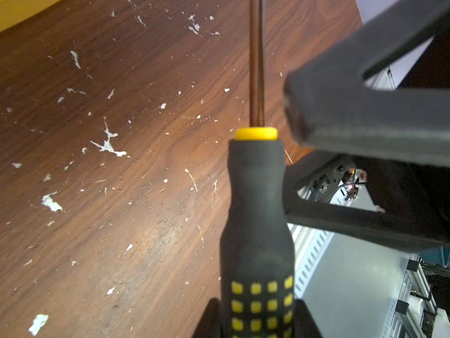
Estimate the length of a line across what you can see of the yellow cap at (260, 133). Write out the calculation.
True size ~ 1.2 cm
Opposite edges: (235, 133), (277, 133)
Size in the image = 277 - 235 = 42 px
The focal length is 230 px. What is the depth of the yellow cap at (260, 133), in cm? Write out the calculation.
Distance = focal length * true size / size in the image = 230 * 1.2 / 42 = 6.6 cm
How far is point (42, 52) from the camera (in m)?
0.172
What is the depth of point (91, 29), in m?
0.192
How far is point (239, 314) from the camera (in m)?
0.062
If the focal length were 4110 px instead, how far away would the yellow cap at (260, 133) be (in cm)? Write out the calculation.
Distance = focal length * true size / size in the image = 4110 * 1.2 / 42 = 117.4 cm
